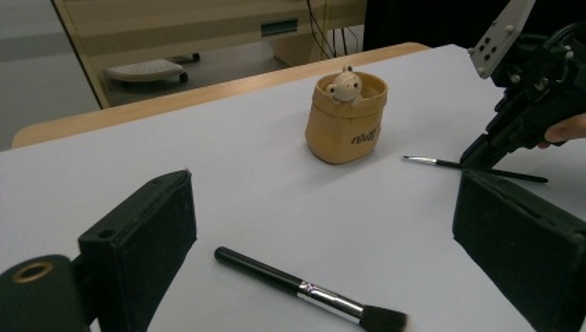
How far into the scene is the thin brush at column 445, row 163, counting from the camera? Use inches. A rough figure will do.
That's 13 inches.
how about the pouch at column 346, row 118, is it farther than 20 inches from the camera
No
Has the spot at column 20, row 98 got more than 30 inches of space between it and the camera?
Yes
Find the distance between the spot at column 437, row 74 and the camera. Use inches. A rough figure will do.
Maybe 21 inches.
Camera-to-spot at column 398, row 262 range? Use inches. A rough figure will do.
About 10 inches.
